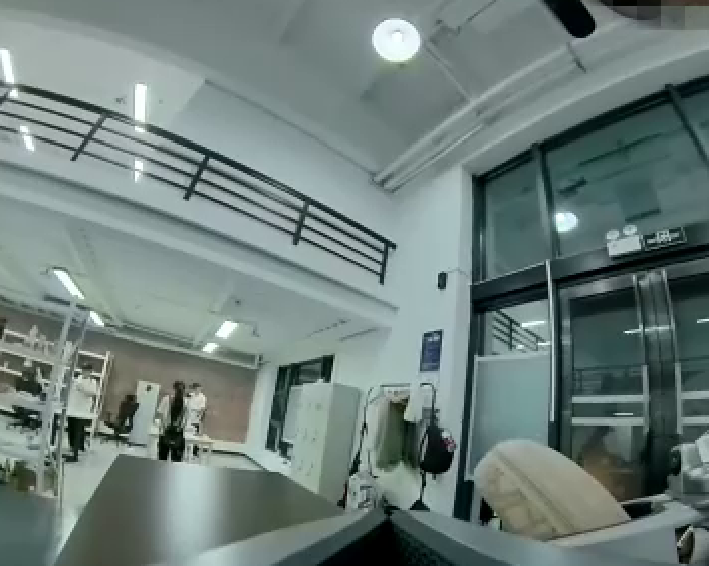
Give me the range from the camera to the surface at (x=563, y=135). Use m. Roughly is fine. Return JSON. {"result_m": 3.3}
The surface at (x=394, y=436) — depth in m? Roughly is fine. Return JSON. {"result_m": 2.6}
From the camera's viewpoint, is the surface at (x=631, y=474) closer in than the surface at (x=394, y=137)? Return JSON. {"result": true}
